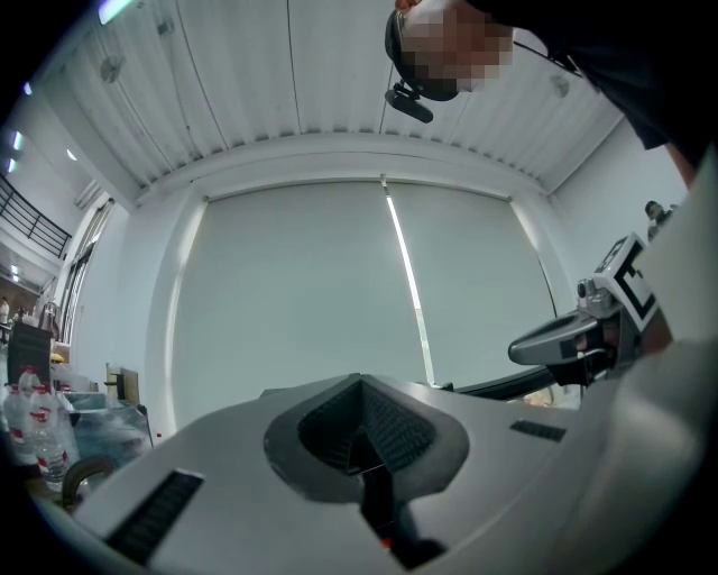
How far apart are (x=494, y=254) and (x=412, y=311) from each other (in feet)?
3.400

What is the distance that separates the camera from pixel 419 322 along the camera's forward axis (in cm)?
104.3

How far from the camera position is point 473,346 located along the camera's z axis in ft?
3.344

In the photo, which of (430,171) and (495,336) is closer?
(495,336)

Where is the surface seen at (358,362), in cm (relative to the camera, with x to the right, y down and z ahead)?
(-0.4, 43.4, 94.0)

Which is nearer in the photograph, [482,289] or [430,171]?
[482,289]

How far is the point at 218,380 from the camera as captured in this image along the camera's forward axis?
82.1 cm

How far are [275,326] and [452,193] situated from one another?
1995 millimetres

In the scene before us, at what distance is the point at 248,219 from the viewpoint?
1.213 m

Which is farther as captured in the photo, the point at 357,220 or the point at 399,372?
the point at 357,220

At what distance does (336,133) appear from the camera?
1.223m

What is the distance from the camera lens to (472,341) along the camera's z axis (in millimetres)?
1029

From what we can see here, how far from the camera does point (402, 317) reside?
1045mm

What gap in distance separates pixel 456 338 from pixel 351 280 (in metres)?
0.810

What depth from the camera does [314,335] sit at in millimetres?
969

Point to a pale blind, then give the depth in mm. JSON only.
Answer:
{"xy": [336, 281], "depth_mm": 1087}

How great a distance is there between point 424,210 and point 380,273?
0.766 meters

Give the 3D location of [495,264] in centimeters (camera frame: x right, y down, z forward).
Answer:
(121.5, -21.1, 126.1)
